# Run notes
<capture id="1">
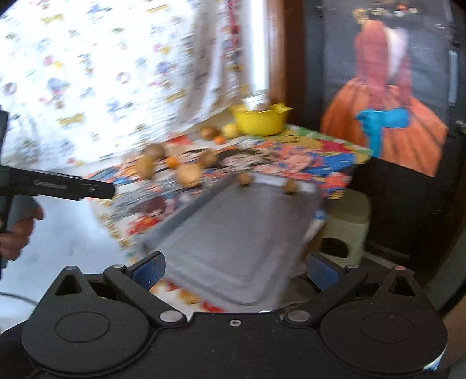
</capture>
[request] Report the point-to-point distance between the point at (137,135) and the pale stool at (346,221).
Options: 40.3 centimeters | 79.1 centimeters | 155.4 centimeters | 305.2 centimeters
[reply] 79.1 centimeters
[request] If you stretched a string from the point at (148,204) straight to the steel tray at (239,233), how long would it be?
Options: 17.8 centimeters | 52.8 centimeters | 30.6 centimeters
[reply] 17.8 centimeters
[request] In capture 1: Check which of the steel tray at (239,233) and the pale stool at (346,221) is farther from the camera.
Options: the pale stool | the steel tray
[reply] the pale stool
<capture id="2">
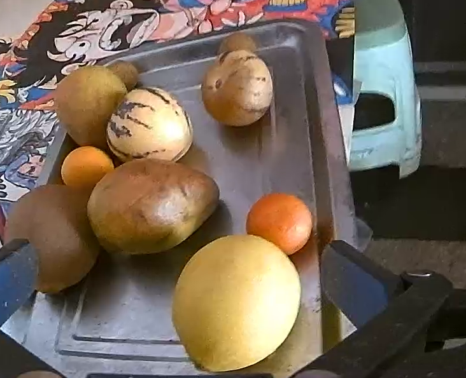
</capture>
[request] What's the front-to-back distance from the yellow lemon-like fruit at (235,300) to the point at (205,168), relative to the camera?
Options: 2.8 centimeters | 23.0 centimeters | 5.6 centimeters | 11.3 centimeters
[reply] 11.3 centimeters
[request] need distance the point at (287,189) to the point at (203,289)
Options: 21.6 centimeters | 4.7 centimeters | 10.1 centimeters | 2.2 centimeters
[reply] 10.1 centimeters
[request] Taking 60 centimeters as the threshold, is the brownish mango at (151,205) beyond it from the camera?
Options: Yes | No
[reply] No
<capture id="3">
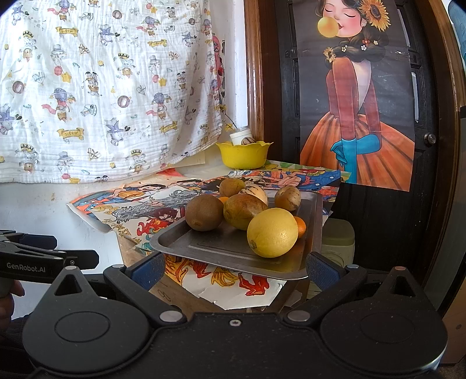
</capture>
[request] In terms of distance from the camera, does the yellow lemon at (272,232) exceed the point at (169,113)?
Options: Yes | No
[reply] No
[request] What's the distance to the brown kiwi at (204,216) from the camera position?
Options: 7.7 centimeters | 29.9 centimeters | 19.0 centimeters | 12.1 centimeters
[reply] 29.9 centimeters
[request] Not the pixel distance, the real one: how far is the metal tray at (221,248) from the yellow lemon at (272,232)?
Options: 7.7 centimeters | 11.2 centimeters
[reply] 7.7 centimeters
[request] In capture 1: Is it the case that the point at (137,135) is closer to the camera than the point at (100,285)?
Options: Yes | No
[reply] No
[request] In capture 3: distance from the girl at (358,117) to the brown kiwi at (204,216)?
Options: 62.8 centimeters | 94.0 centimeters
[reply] 94.0 centimeters
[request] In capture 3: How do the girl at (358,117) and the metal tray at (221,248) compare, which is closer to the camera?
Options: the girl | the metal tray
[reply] the metal tray
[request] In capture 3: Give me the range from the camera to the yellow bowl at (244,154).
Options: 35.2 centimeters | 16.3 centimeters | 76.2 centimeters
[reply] 76.2 centimeters
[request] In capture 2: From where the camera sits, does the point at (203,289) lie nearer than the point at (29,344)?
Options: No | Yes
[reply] Yes
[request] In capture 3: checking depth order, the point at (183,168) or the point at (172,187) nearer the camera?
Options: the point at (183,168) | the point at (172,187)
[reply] the point at (172,187)
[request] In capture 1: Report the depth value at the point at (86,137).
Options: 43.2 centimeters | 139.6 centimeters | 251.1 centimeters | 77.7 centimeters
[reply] 43.2 centimeters
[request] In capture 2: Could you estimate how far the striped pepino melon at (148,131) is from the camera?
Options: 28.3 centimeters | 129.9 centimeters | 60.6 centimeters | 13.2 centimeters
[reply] 28.3 centimeters
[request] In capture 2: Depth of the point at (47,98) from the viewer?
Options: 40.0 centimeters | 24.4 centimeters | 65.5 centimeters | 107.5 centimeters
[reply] 40.0 centimeters
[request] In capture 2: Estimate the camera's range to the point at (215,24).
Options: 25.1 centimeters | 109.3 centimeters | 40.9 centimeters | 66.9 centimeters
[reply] 40.9 centimeters
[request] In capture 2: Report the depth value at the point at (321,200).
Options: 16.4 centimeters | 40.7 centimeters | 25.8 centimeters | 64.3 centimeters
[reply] 25.8 centimeters
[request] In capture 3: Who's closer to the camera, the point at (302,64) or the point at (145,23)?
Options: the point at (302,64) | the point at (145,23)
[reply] the point at (145,23)
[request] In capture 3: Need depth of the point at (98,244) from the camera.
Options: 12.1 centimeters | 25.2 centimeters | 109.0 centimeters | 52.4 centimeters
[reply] 52.4 centimeters
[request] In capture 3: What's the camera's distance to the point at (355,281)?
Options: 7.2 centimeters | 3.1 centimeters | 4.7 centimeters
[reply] 7.2 centimeters
